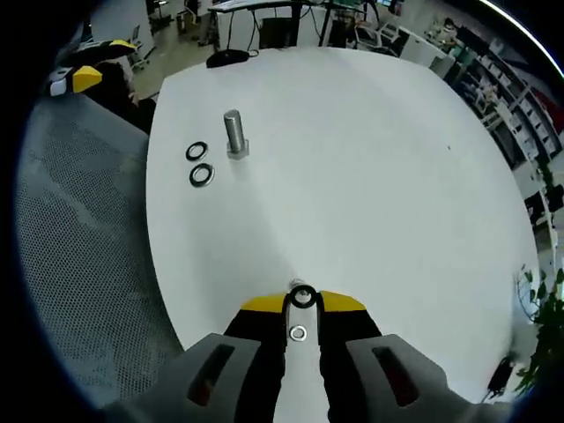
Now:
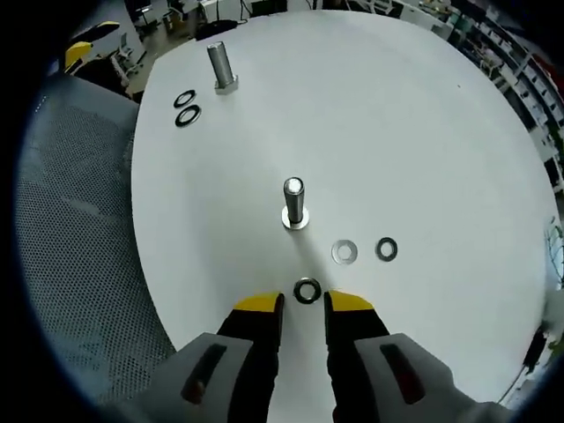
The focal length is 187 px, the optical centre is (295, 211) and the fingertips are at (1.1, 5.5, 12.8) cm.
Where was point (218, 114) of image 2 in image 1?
[230, 180]
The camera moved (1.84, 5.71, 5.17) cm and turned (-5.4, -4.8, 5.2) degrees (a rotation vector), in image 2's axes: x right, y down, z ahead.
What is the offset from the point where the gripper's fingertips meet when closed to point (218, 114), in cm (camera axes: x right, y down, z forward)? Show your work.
Same point in image 1: (230, 180)
Lens distortion: too large to triangulate
Depth by eye ≈ 17.8 cm
Right of the camera ≈ -8.6 cm
Down from the camera ≈ -11.0 cm
From the fingertips = (right, down, depth) - fingertips = (-8.6, -11.0, 17.8) - (1.1, 5.5, 12.8) = (-9.7, -16.5, 5.0) cm
Between the fingers? no
